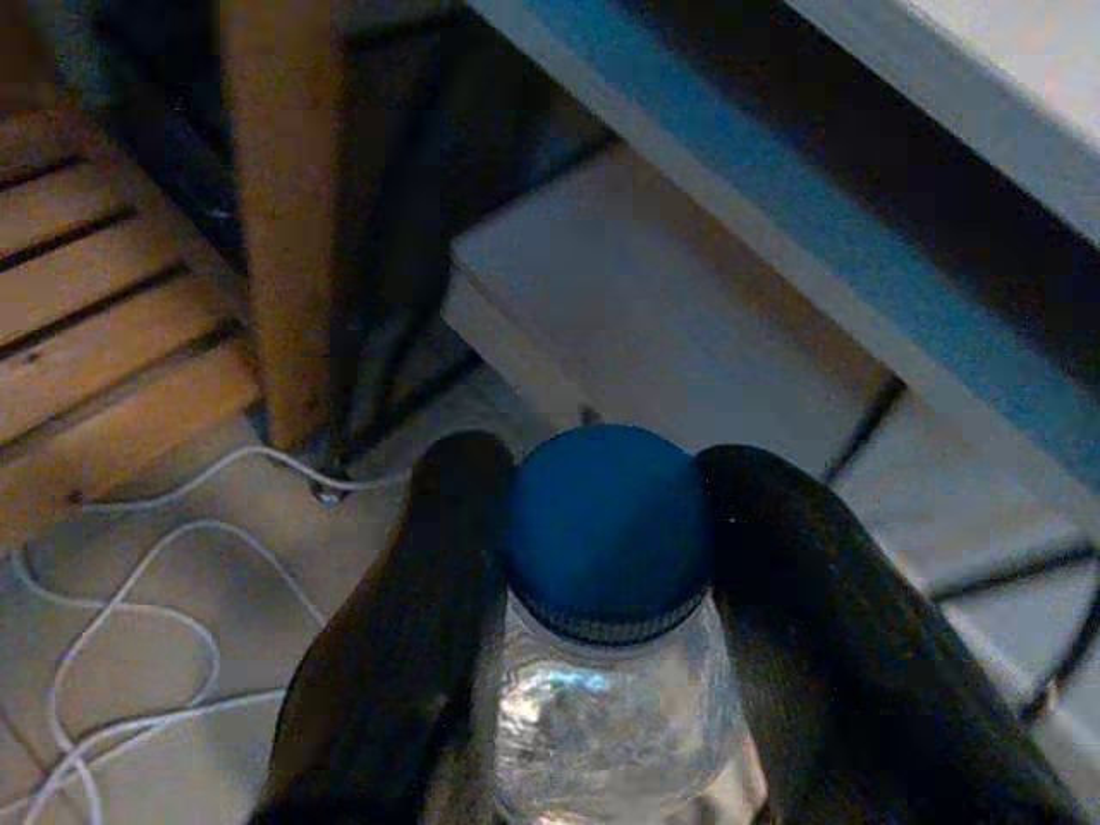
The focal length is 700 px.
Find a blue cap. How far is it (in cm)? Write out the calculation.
Position in the image: (605, 525)
Edges: (608, 425), (608, 645)
Size in pixels = 645 − 425 = 220 px
Physical size ≈ 2.8 cm
Distance = focal length × physical size / size in pixels = 700 × 2.8 / 220 = 8.9 cm
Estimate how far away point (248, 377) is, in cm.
61.9
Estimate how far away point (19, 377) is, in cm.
55.2
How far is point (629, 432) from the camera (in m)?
0.095
